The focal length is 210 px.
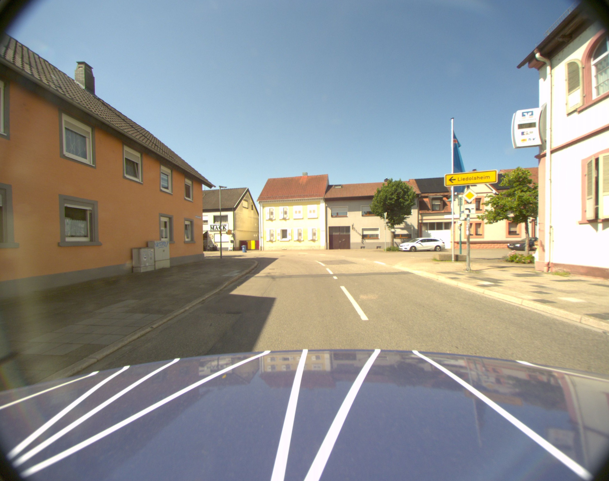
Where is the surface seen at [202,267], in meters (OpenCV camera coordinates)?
(-5.96, 1.44, 12.39)

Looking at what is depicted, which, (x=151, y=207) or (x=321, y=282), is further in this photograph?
(x=151, y=207)

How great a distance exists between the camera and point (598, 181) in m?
6.56

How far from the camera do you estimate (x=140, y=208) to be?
10117 millimetres

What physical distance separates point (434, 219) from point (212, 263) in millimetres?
25972

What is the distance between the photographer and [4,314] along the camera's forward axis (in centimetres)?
469

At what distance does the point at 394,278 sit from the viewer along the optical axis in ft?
29.3

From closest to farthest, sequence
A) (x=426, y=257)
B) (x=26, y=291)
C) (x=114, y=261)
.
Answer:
(x=26, y=291)
(x=114, y=261)
(x=426, y=257)

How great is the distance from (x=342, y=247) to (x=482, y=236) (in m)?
16.8

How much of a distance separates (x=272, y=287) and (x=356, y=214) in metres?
23.0

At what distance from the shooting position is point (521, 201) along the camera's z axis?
1141 cm

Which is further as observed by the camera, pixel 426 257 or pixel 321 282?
pixel 426 257

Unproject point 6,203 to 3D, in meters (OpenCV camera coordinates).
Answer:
(-7.73, -1.01, 5.53)

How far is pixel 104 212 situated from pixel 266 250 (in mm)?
23174

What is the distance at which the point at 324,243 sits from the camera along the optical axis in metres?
29.6

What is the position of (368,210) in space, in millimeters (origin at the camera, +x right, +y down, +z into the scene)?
(8434, -4316, 28508)

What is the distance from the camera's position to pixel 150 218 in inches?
423

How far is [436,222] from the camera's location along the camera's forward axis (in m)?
26.8

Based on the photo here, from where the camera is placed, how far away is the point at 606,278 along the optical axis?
6.28 m

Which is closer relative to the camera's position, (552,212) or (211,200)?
(552,212)

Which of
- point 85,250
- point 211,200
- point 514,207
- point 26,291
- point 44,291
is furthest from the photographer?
point 211,200

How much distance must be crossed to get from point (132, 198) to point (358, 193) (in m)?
25.2

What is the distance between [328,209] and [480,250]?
59.9 ft
